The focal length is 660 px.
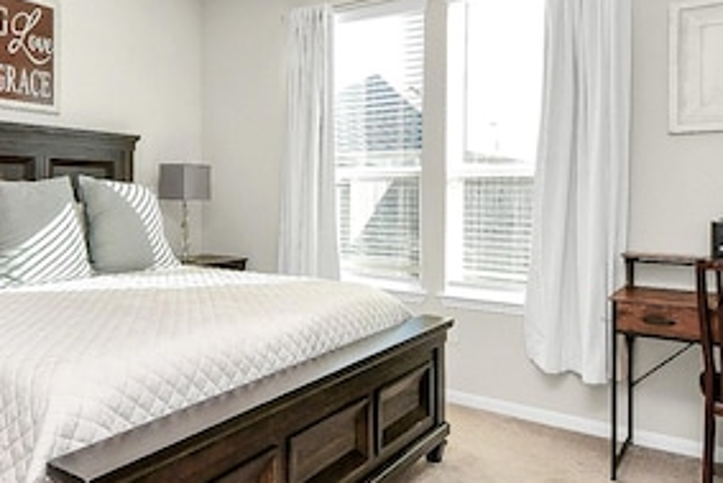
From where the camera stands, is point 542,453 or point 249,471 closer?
point 249,471

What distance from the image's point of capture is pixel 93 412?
4.96 ft

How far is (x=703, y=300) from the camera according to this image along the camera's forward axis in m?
2.70

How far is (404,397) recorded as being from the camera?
2.86 metres

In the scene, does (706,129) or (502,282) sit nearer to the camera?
(706,129)

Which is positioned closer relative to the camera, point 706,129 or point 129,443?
point 129,443

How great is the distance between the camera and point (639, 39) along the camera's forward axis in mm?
3465

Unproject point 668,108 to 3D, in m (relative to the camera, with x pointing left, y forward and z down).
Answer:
(-1.42, 3.41, -0.65)

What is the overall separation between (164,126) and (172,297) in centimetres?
240

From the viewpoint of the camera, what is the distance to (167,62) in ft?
15.1

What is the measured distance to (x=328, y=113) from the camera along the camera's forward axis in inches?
169

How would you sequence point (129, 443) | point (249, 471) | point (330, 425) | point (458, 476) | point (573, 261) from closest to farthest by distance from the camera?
point (129, 443), point (249, 471), point (330, 425), point (458, 476), point (573, 261)

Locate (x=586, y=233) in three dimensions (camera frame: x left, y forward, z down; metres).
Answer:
(-1.08, 3.54, -0.05)

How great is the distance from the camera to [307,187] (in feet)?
14.3

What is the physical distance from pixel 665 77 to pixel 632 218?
69 centimetres

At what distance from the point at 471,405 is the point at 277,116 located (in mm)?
2264

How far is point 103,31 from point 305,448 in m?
3.16

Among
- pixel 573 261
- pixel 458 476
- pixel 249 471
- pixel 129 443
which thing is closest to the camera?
pixel 129 443

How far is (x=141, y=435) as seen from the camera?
1.57 m

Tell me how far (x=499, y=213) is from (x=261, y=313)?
204 centimetres

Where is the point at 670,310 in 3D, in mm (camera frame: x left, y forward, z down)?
(-1244, 3016, 275)

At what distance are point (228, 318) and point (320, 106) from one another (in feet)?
7.78

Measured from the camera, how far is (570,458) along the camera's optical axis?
3.32 m
